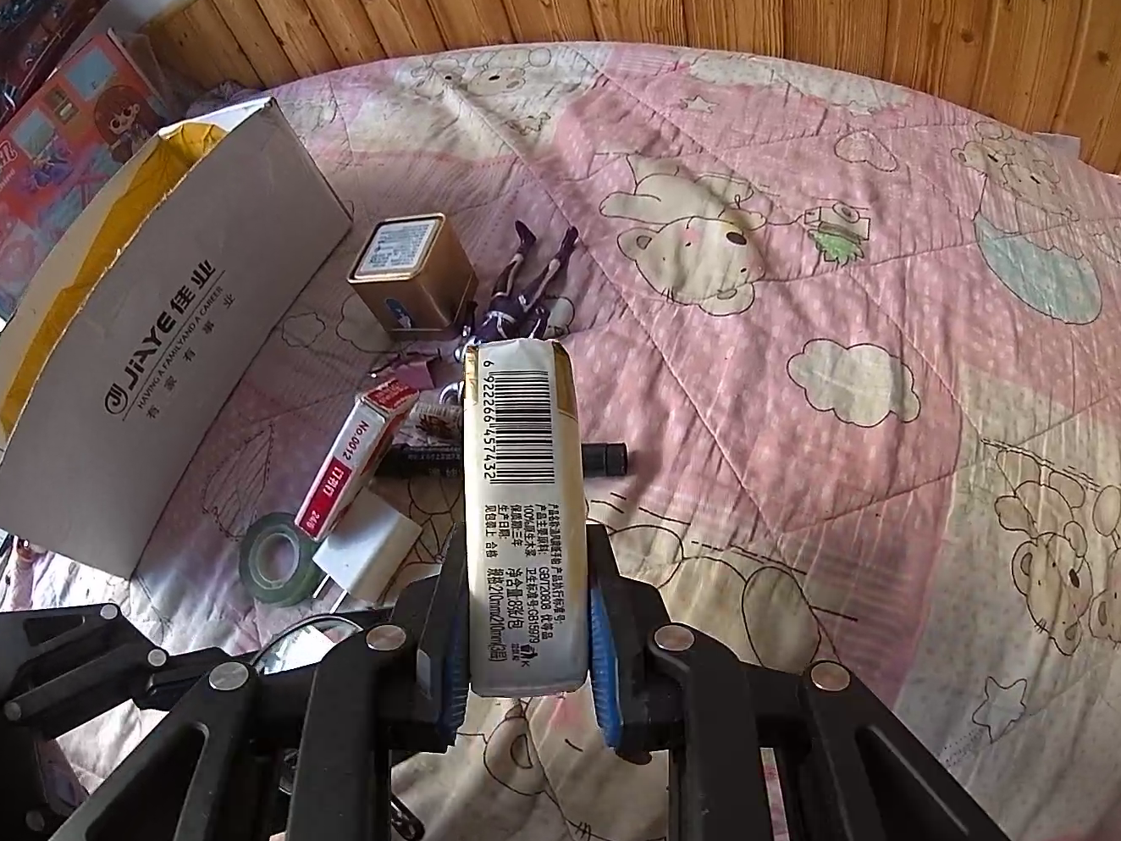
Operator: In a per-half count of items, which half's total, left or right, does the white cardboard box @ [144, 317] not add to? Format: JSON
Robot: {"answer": "right"}
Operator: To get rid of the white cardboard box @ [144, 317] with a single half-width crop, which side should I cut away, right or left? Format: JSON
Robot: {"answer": "left"}
